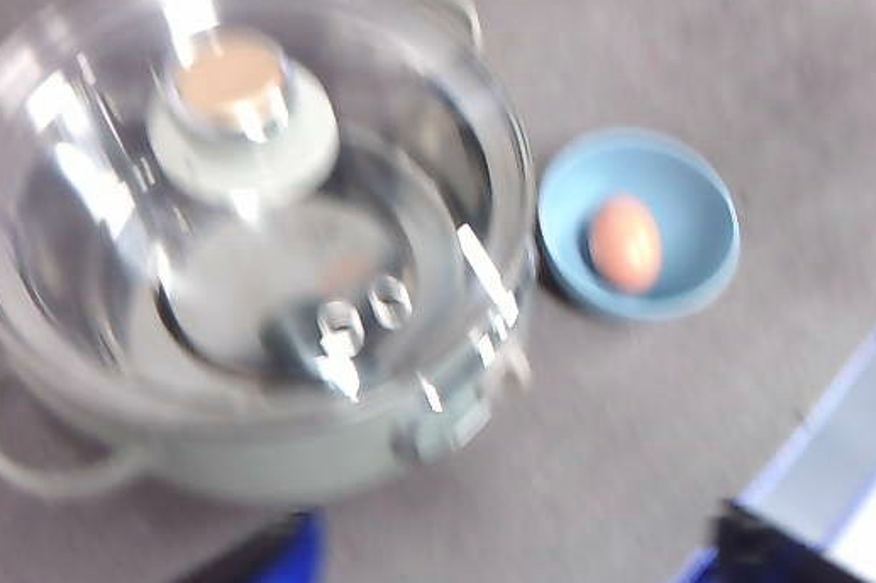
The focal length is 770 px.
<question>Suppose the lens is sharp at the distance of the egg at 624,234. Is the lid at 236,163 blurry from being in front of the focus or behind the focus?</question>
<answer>in front of the focus</answer>
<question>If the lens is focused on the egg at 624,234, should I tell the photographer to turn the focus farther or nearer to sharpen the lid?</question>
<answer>nearer</answer>
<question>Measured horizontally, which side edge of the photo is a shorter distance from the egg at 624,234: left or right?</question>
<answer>right</answer>
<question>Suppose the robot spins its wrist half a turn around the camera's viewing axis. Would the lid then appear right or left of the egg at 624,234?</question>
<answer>right</answer>
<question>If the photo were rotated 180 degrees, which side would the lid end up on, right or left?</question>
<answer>right</answer>
